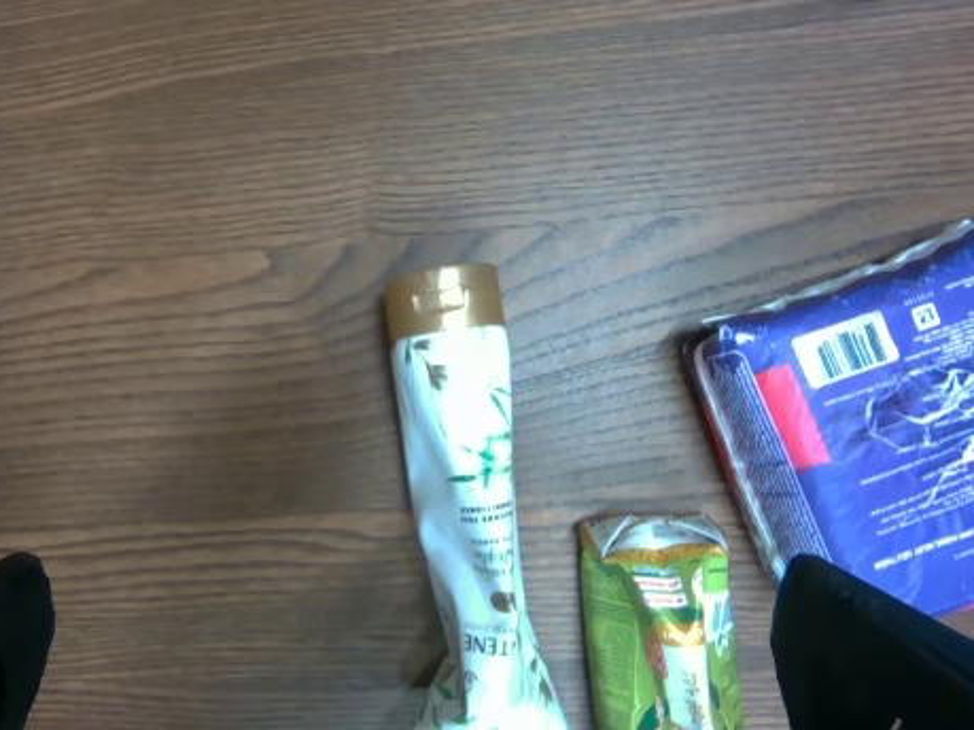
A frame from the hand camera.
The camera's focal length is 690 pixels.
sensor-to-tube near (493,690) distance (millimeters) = 248
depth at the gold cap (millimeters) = 268
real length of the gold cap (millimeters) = 46
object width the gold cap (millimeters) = 25
